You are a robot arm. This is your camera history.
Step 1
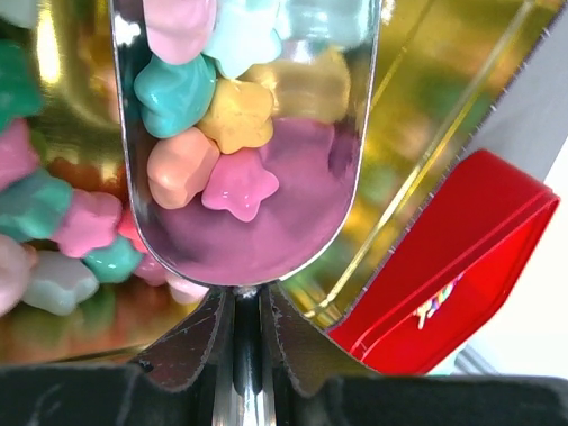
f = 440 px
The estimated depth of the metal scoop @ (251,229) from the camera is 125 millimeters.
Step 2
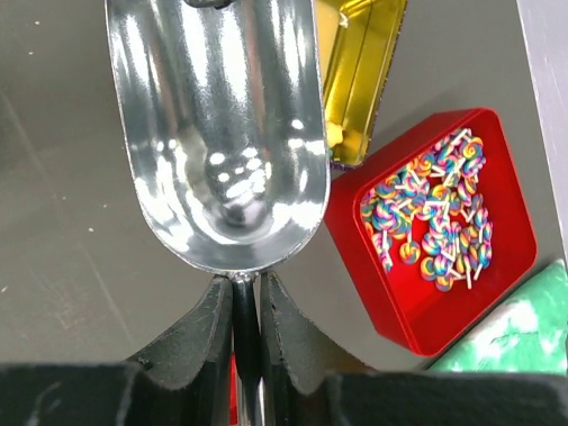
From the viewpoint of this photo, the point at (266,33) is 128 millimeters away.
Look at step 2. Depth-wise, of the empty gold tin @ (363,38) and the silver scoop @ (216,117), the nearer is the silver scoop.
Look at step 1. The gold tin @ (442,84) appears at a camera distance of 181 millimeters.
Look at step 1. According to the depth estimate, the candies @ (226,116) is 121 millimeters from the camera.
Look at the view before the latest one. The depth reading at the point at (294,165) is 127 millimeters.
